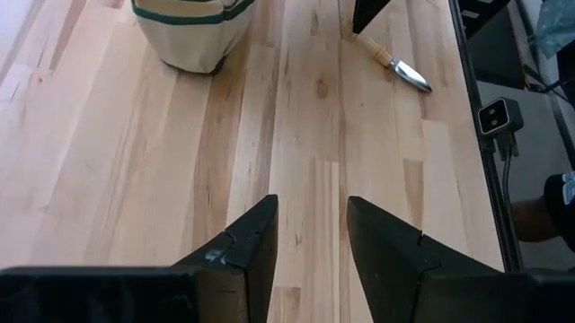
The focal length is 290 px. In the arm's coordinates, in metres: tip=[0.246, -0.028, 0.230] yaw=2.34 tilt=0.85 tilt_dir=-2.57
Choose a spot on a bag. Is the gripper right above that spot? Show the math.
Bag: at (192, 28)
Going straight down, the gripper lands at: (253, 279)
Offset right in the picture ≈ -0.086 m
Offset up in the picture ≈ 0.228 m
Picture right, in the arm's axes = (cos(yaw), sin(yaw)) = (cos(2.34), sin(2.34)) = (-0.696, 0.718)
Picture up, in the arm's axes = (-sin(yaw), cos(yaw)) = (-0.718, -0.696)
Move = offset right × picture right + offset up × picture up = -0.086 × (-0.696, 0.718) + 0.228 × (-0.718, -0.696) = (-0.104, -0.220) m
Target = tip + move = (0.246, -0.028) + (-0.104, -0.220) = (0.142, -0.248) m
Length of the move = √((-0.104)² + (-0.220)²) = 0.243 m
Lined up (within 0.02 m)? 0.243 ≥ 0.02, so no
